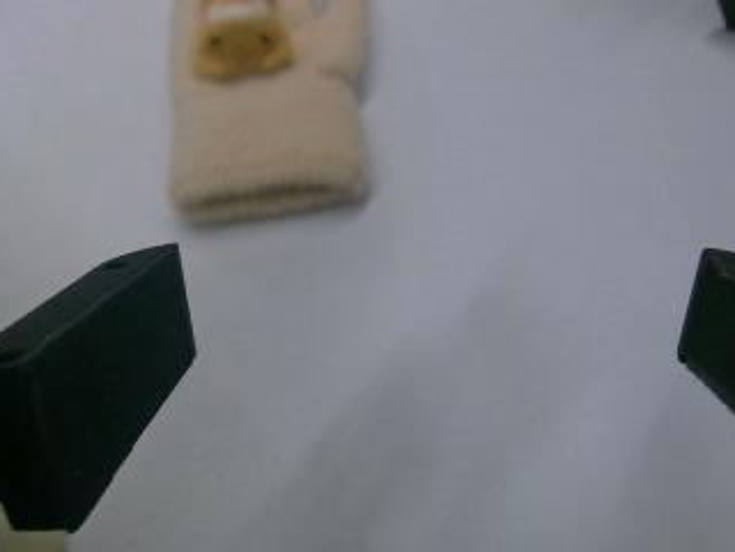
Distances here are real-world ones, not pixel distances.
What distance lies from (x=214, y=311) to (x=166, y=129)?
9.5 cm

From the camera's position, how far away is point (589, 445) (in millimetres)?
142

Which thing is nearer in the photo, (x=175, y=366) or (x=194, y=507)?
(x=175, y=366)

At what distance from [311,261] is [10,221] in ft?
0.394

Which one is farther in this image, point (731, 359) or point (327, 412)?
point (327, 412)

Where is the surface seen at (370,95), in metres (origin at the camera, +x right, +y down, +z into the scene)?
(0.002, -0.080, 0.222)

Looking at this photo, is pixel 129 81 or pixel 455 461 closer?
pixel 455 461

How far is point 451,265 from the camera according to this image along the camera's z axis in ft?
0.581

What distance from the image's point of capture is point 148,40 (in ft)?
0.839

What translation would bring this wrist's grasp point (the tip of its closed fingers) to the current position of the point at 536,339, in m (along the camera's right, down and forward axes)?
(0.043, 0.025, 0.053)

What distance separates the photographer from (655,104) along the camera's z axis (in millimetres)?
209

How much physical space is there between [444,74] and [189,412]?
17.5 cm

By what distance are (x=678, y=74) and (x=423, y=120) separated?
0.122 metres

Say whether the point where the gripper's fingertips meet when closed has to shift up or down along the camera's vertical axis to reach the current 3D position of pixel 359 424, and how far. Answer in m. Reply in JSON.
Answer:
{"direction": "down", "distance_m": 0.049}

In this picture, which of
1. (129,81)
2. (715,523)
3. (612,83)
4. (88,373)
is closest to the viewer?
(88,373)

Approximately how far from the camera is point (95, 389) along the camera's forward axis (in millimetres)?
65

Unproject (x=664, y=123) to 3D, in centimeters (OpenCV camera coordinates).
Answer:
(12.8, -6.6, 20.4)

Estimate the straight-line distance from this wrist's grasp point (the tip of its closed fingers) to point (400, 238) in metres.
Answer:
0.078

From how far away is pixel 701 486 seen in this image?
0.133 m

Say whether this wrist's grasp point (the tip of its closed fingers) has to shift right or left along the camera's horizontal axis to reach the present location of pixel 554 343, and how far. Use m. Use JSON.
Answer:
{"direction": "right", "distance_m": 0.049}

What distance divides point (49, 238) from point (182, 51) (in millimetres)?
96

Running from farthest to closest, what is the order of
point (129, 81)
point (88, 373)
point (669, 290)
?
1. point (129, 81)
2. point (669, 290)
3. point (88, 373)

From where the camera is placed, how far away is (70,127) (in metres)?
0.227

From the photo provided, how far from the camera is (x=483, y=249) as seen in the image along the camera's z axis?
179 millimetres

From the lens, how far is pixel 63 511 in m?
0.061

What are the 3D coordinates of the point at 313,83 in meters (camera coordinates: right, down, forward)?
(-0.021, -0.075, 0.197)
